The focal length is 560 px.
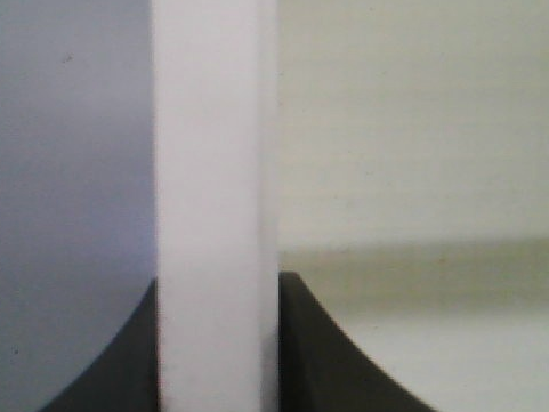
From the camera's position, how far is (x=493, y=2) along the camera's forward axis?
12.42 inches

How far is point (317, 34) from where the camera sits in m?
0.29

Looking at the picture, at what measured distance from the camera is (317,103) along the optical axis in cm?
29.3

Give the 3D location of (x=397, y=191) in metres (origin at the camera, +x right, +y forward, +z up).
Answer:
(0.060, 0.286, 0.007)

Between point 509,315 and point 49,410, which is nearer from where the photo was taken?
point 49,410

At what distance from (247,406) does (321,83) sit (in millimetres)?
234

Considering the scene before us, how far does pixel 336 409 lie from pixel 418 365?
0.24m

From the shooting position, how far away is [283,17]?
0.988ft

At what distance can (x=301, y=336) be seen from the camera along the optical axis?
0.291 feet

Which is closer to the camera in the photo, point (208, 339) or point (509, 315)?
point (208, 339)

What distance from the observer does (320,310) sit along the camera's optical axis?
0.10m

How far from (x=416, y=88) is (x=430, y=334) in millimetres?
125

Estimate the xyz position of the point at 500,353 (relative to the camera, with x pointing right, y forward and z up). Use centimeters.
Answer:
(11.2, 30.1, -7.3)

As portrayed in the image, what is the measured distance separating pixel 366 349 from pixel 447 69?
0.506 ft

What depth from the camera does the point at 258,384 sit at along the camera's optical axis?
0.08m

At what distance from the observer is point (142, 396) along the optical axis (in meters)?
0.07

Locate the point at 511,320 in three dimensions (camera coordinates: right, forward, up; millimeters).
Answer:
(119, 303, -57)

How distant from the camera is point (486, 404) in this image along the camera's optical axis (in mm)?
299

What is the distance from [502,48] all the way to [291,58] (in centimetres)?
10.8

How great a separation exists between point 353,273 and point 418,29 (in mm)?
133
